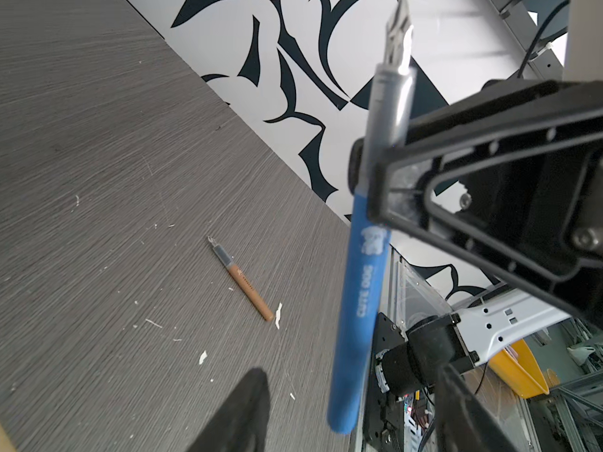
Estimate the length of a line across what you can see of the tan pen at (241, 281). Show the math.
True size ~ 12.7 cm
Endpoints: (208, 236), (271, 320)
Size in pixels = sqrt((271 - 208)**2 + (320 - 236)**2) = 105 px
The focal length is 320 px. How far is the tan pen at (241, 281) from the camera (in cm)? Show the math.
Depth = focal length * true size / size in pixels = 320 * 12.7 / 105 = 38.7 cm
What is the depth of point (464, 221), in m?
0.087
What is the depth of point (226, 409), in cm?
7.6
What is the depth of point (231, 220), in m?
0.449
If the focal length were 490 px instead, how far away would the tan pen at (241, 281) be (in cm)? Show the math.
Depth = focal length * true size / size in pixels = 490 * 12.7 / 105 = 59.3 cm
